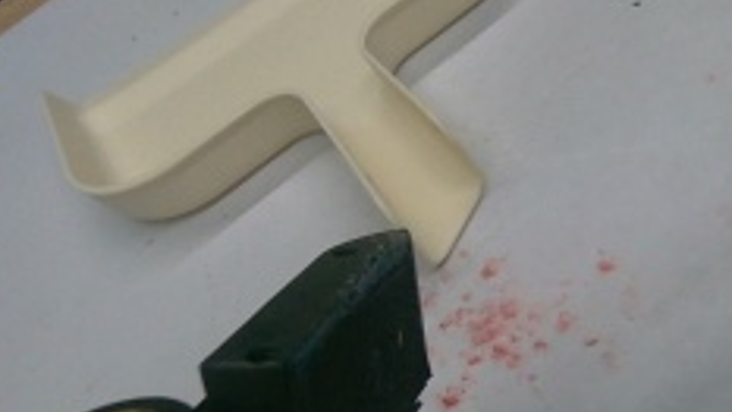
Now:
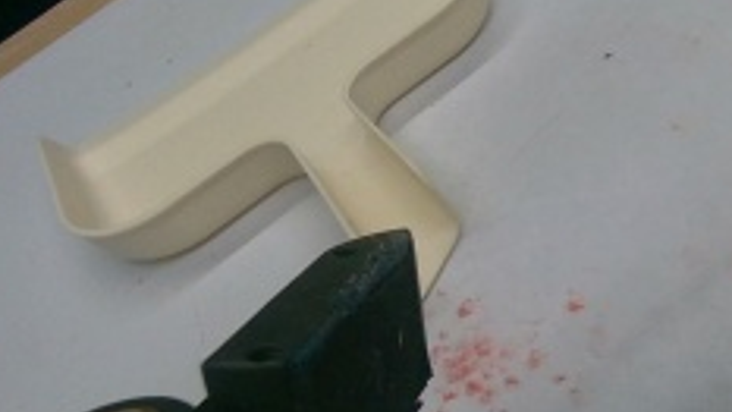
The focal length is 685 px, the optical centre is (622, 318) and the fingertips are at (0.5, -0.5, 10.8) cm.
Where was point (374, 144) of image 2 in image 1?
[392, 97]
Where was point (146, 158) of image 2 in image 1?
[153, 113]
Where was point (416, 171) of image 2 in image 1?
[437, 124]
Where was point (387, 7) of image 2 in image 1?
out of view
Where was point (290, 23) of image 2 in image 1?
out of view
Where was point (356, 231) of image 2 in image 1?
[376, 187]
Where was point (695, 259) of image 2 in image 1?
out of view
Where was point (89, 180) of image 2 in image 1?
[95, 136]
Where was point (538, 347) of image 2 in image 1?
[568, 309]
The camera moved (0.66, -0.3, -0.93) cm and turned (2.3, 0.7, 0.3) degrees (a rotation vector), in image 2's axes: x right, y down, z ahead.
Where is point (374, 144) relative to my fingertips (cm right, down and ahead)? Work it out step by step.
In image 1: (392, 97)
Lens distortion: small
With the camera's turn undone = (392, 97) rotated by (-2.3, -0.7, -0.3) degrees = (384, 127)
Parallax in y = 127 − 144 = -17 px
Pixels from centre = 127 − 318 = -191 px
Depth = (focal length × move down − pixels from centre × move ahead) / parallax = (685 × (-0.3) − (-191) × (-0.93)) / (-17) = (-205.5 − 177.63) / (-17) = -383.13 / (-17) = 22.5 cm
Right of the camera = (x − centre x) × depth / focal length = (374 − 622) × 22.5 / 685 = -8.1 cm
Down from the camera = (y − centre y) × depth / focal length = (144 − 318) × 22.5 / 685 = -5.7 cm
Offset = (right, down, depth) − fingertips = (-8.1, -5.7, 22.5) − (0.5, -0.5, 10.8) = (-8.6, -5.2, 11.7) cm
Between the fingers? no
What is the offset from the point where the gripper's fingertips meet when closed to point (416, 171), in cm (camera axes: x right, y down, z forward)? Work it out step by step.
In image 1: (437, 124)
Lens distortion: small
With the camera's turn undone = (437, 124) rotated by (-2.3, -0.7, -0.3) degrees = (429, 154)
Parallax in y = 154 − 171 = -17 px
Pixels from centre = 154 − 318 = -164 px
Depth = (focal length × move down − pixels from centre × move ahead) / parallax = (685 × (-0.3) − (-164) × (-0.93)) / (-17) = (-205.5 − 152.52) / (-17) = -358.02 / (-17) = 21.1 cm
Right of the camera = (x − centre x) × depth / focal length = (416 − 622) × 21.1 / 685 = -6.3 cm
Down from the camera = (y − centre y) × depth / focal length = (171 − 318) × 21.1 / 685 = -4.5 cm
Offset = (right, down, depth) − fingertips = (-6.3, -4.5, 21.1) − (0.5, -0.5, 10.8) = (-6.8, -4.0, 10.3) cm
Between the fingers? no
